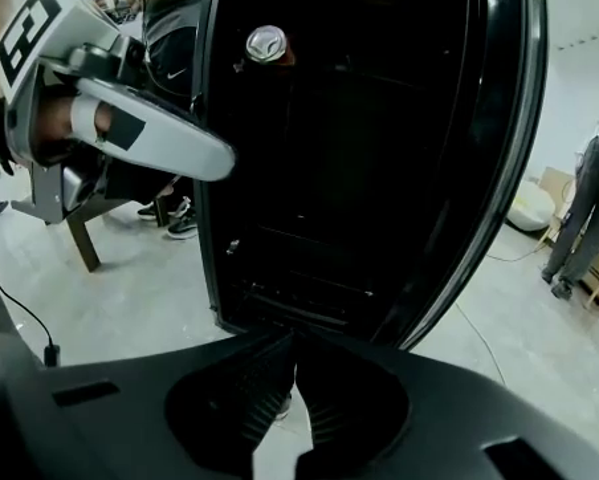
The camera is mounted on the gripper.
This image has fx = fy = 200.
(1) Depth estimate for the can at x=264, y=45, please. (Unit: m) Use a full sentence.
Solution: In camera coordinates, the can at x=264, y=45 has a depth of 0.213 meters.
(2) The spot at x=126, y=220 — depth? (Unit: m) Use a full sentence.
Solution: The estimated depth of the spot at x=126, y=220 from the camera is 0.887 meters.
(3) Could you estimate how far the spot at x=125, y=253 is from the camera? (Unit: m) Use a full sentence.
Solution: From the lens, the spot at x=125, y=253 is about 0.701 meters away.
